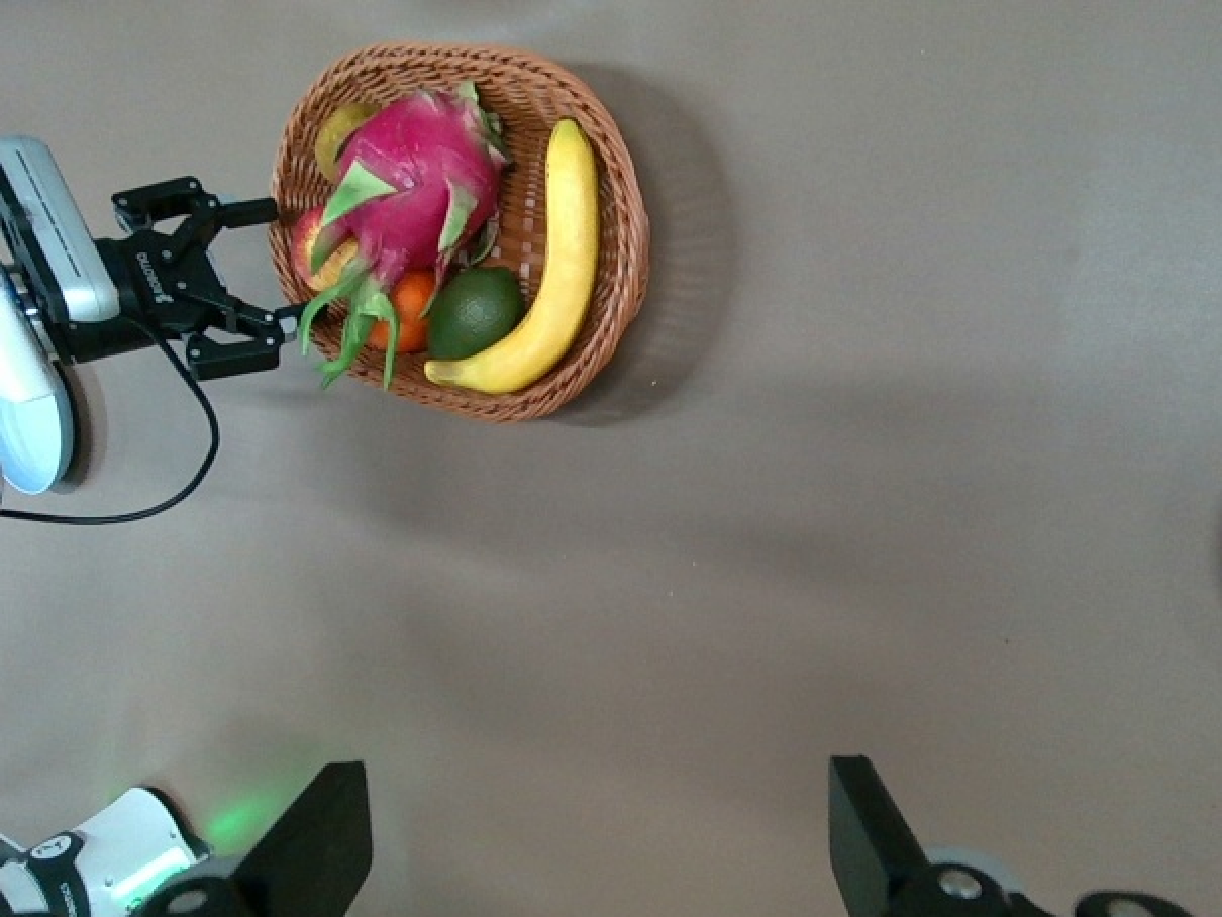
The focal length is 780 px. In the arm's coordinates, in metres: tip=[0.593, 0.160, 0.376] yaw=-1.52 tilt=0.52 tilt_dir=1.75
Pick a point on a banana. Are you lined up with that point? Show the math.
Banana: at (505, 368)
Going straight down, the gripper lands at: (922, 487)
Offset right in the image ≈ -0.263 m
Offset up in the image ≈ 0.074 m
Image right, in the arm's axes = (cos(yaw), sin(yaw)) = (cos(-1.52), sin(-1.52)) = (0.051, -0.999)
Image up, in the arm's axes = (-sin(yaw), cos(yaw)) = (0.999, 0.051)
Move = offset right * image right + offset up * image up = -0.263 * (0.051, -0.999) + 0.074 * (0.999, 0.051) = (0.061, 0.267) m
Goal = tip + move = (0.593, 0.160) + (0.061, 0.267) = (0.654, 0.427) m
Length of the move = sqrt(0.061^2 + 0.267^2) = 0.274 m
Lined up (within 0.02 m)? 0.274 >= 0.02, so no
